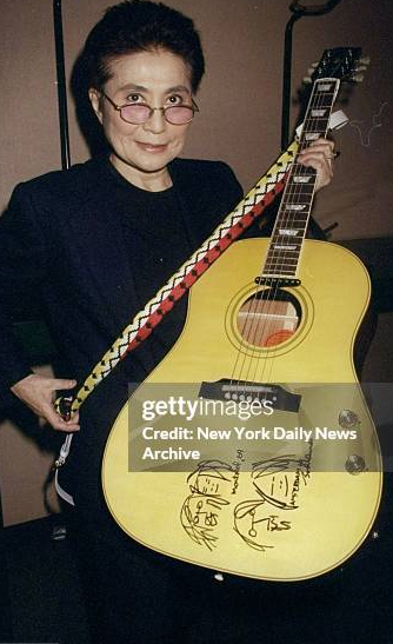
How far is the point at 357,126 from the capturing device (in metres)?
2.64

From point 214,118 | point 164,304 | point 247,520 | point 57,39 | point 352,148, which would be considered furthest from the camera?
point 352,148

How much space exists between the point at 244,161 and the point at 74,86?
82 centimetres

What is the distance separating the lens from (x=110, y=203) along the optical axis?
1327 mm

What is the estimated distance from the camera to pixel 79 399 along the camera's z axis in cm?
125

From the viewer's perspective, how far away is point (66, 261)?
1306 mm

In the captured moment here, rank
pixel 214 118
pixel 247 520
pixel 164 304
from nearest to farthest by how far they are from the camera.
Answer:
pixel 247 520
pixel 164 304
pixel 214 118

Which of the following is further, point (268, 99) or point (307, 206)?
point (268, 99)

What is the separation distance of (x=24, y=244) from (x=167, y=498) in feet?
2.41

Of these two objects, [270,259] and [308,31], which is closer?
[270,259]

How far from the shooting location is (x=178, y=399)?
107 centimetres

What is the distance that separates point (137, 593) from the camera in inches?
48.3

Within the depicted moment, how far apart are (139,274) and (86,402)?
0.35 metres

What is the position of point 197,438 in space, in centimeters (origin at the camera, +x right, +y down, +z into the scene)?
(0, 23, 103)

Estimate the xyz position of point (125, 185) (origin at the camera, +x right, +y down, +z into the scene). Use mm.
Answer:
(-190, -366, 1368)

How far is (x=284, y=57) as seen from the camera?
7.44ft

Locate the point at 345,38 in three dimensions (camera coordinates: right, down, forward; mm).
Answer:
(717, -1366, 2426)

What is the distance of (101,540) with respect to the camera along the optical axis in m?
1.26

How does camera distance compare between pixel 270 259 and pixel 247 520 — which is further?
pixel 270 259

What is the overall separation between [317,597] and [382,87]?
8.34 feet

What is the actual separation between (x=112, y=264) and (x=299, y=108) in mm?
1524

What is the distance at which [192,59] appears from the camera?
129cm

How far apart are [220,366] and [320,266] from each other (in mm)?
339
